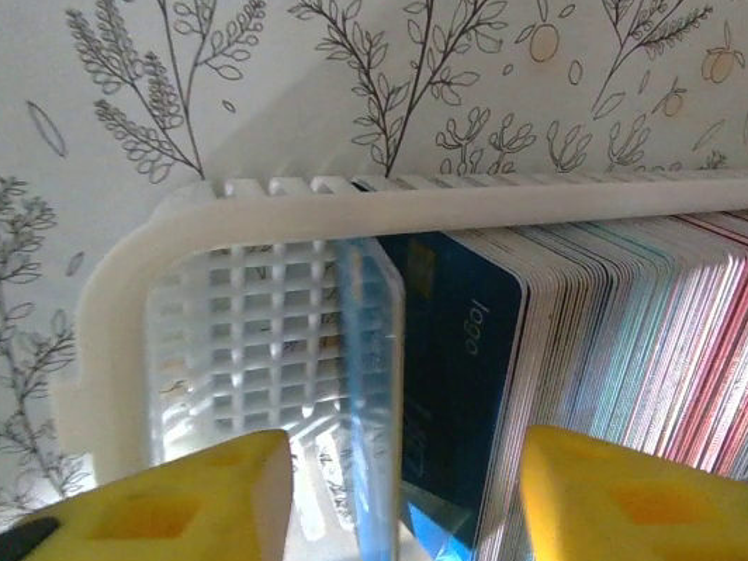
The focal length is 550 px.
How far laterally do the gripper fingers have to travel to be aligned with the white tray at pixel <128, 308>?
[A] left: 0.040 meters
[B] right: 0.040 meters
[A]
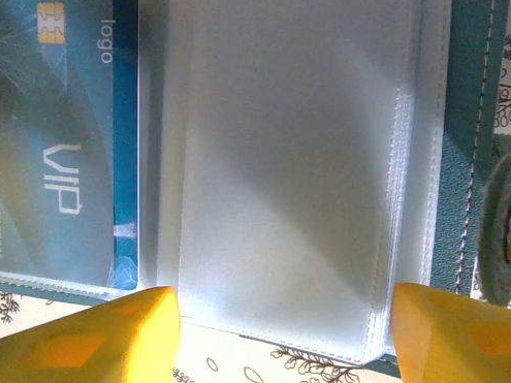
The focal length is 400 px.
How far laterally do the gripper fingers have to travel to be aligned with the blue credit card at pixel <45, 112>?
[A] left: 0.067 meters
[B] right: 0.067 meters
[A]
